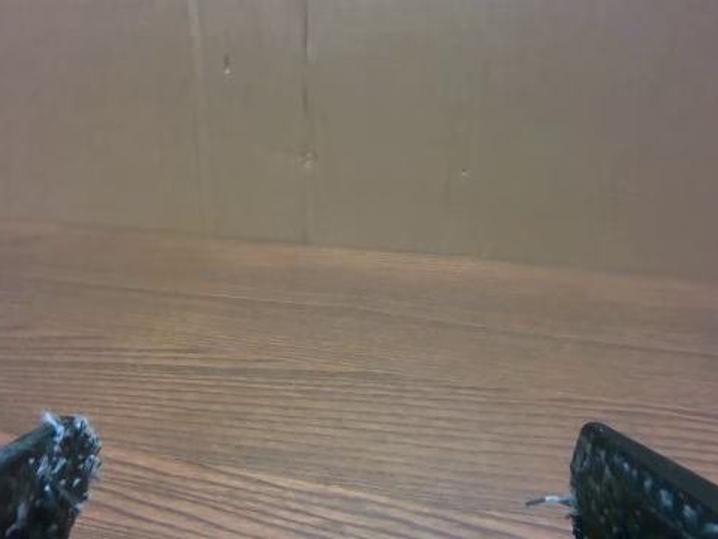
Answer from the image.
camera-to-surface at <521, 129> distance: 55.9 cm
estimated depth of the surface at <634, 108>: 53.4 cm
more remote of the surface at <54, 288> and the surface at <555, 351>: the surface at <54, 288>
